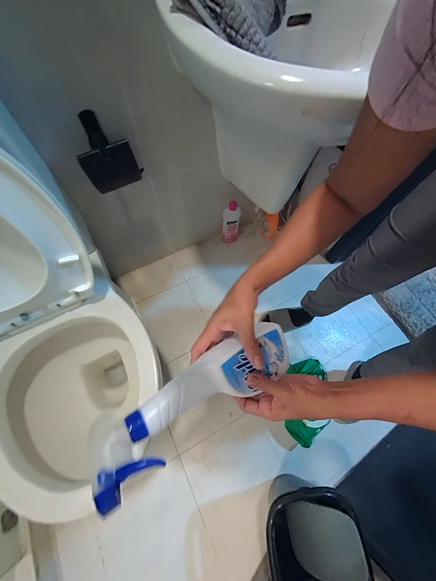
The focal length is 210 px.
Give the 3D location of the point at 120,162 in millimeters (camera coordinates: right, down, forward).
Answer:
(-244, -317, 530)

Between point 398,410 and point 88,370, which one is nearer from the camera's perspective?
point 398,410

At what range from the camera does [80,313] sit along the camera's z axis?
51.9 centimetres

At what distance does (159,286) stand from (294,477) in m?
0.86

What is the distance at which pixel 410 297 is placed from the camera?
950mm

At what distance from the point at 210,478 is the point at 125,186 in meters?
0.95

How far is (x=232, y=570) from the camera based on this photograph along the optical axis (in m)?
0.64

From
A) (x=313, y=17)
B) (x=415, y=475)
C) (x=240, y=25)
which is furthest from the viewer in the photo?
(x=415, y=475)

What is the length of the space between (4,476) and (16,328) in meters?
0.28

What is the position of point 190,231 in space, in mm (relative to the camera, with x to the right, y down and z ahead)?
(-130, -269, 970)

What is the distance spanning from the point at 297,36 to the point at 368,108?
381 mm

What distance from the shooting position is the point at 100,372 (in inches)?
28.02

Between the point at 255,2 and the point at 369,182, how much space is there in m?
0.33

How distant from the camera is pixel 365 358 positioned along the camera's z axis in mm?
867

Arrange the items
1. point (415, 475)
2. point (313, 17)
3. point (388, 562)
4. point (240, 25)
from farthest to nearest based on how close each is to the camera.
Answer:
point (415, 475)
point (388, 562)
point (313, 17)
point (240, 25)

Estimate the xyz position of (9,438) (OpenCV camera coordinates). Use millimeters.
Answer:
(-379, 270, 380)

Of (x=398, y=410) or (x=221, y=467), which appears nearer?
(x=398, y=410)

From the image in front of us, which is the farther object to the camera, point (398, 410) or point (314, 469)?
point (314, 469)

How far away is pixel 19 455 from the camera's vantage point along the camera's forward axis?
379mm

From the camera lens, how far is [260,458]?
729 mm

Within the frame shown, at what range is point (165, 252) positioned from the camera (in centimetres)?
102.3

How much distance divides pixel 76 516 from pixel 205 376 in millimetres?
379

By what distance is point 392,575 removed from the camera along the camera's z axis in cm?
46.2
